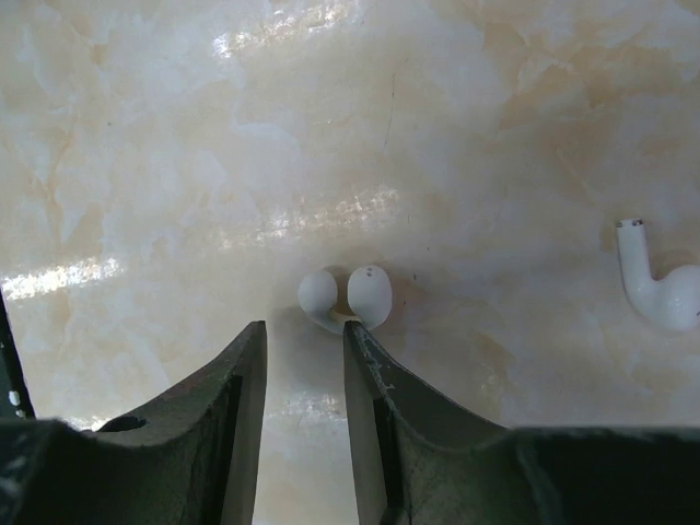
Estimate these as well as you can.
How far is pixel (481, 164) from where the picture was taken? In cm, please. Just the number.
14.0
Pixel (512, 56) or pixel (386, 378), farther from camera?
pixel (512, 56)
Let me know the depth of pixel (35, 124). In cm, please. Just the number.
16.4
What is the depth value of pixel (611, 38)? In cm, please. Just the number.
13.0
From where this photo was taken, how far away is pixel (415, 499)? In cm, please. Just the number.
5.7
